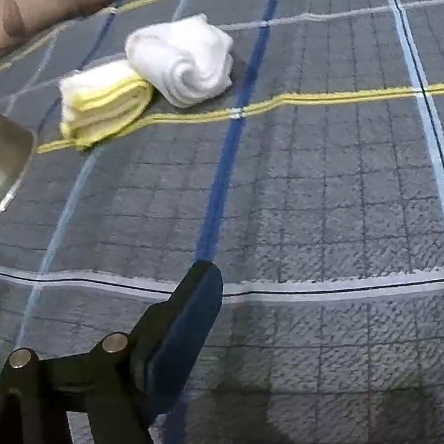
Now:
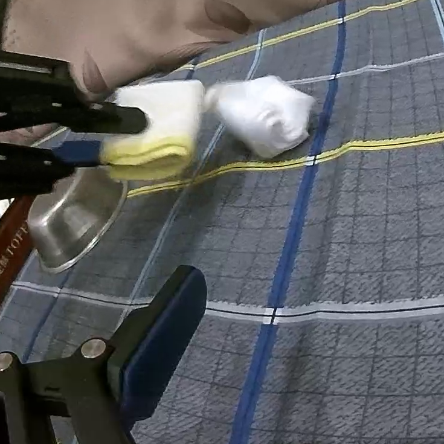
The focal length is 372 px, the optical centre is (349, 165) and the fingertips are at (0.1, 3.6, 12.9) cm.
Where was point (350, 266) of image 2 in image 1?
[285, 237]
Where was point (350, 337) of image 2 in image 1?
[291, 324]
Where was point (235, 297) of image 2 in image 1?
[153, 272]
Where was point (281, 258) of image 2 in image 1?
[204, 226]
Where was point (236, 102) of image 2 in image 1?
[153, 46]
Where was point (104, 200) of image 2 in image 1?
[12, 158]
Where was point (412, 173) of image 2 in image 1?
[353, 131]
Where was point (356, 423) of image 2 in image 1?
[309, 427]
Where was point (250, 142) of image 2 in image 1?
[165, 90]
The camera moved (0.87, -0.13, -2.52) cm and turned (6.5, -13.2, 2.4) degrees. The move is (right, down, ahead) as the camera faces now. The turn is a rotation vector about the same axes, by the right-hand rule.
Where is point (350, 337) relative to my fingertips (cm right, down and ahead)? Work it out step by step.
Same point in image 1: (291, 324)
Lens distortion: too large to triangulate
Depth by eye ≈ 14.0 cm
Right of the camera ≈ 0.1 cm
Down from the camera ≈ 7.1 cm
From the fingertips = (right, down, depth) - fingertips = (0.1, 7.1, 14.0) - (0.1, 3.6, 12.9) = (0.0, 3.5, 1.1) cm
Between the fingers? no
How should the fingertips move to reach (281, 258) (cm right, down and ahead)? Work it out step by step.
Same point in image 1: (204, 226)
Lens distortion: too large to triangulate
Depth by eye ≈ 18.5 cm
Right of the camera ≈ -3.5 cm
Down from the camera ≈ 4.8 cm
From the fingertips = (right, down, depth) - fingertips = (-3.5, 4.8, 18.5) - (0.1, 3.6, 12.9) = (-3.6, 1.2, 5.6) cm
Between the fingers? no
